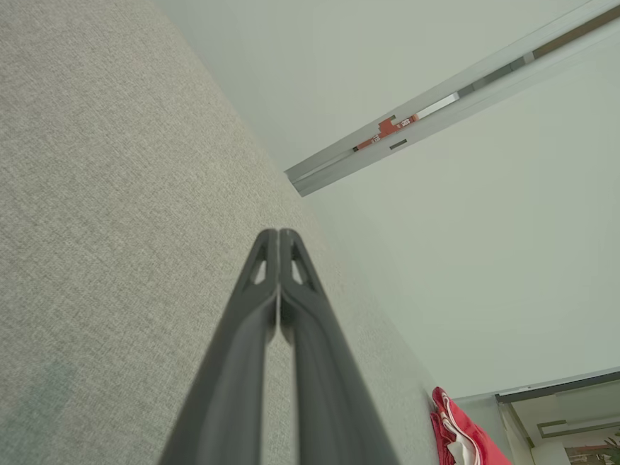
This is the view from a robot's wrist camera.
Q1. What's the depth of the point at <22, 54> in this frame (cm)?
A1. 17.7 cm

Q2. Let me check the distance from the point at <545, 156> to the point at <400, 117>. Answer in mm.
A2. 292 mm

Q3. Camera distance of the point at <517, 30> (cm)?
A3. 60.5 cm

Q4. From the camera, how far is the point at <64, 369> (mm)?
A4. 145 mm

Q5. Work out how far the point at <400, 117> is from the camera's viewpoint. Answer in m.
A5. 0.704 m

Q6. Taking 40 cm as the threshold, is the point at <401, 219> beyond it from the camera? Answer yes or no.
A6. yes

